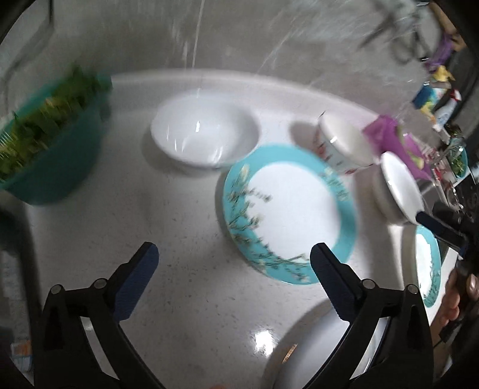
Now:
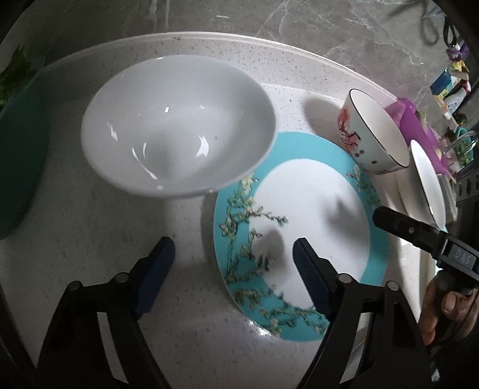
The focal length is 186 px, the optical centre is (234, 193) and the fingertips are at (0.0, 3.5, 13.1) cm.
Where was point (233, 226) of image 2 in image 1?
[235, 197]
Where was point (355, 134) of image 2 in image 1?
[324, 144]
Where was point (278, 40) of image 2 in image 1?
[273, 76]
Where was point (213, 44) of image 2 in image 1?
[225, 81]
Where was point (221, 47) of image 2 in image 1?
[231, 83]
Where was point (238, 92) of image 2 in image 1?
[240, 116]
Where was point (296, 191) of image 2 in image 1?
[278, 181]
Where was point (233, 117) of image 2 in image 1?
[236, 132]
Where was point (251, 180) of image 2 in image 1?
[248, 172]
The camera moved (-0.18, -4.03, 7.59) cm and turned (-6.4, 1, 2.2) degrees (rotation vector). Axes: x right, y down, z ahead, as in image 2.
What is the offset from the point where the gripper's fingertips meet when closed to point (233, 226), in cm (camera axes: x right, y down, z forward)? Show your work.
Same point in image 1: (235, 197)
Lens distortion: small
With the camera's turn undone = (235, 197) rotated by (6.4, -1, -2.2) degrees = (232, 176)
Parallax in y = 176 - 226 = -50 px
Pixels from centre = 176 - 193 = -17 px
Depth = (focal length * move down - pixels from centre * move ahead) / parallax = (186 * (-4.03) - (-17) * 7.59) / (-50) = (-749.58 - (-129.03)) / (-50) = -620.55 / (-50) = 12.4 cm
Right of the camera = (x - centre x) * depth / focal length = (233 - 234) * 12.4 / 186 = -0.1 cm
Down from the camera = (y - centre y) * depth / focal length = (226 - 193) * 12.4 / 186 = 2.2 cm
From the fingertips = (right, down, depth) - fingertips = (-0.1, 2.2, 12.4) - (0.0, 3.5, 13.1) = (-0.1, -1.3, -0.7) cm
If I closed now, would that point be between the fingertips? maybe
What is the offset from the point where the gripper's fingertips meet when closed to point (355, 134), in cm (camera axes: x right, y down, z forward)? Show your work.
Same point in image 1: (324, 144)
Lens distortion: too large to triangulate
Depth by eye ≈ 16.7 cm
Right of the camera ≈ 13.5 cm
Down from the camera ≈ -6.6 cm
From the fingertips = (right, down, depth) - fingertips = (13.5, -6.6, 16.7) - (0.0, 3.5, 13.1) = (13.5, -10.1, 3.6) cm
If I closed now, would that point be between the fingertips? no
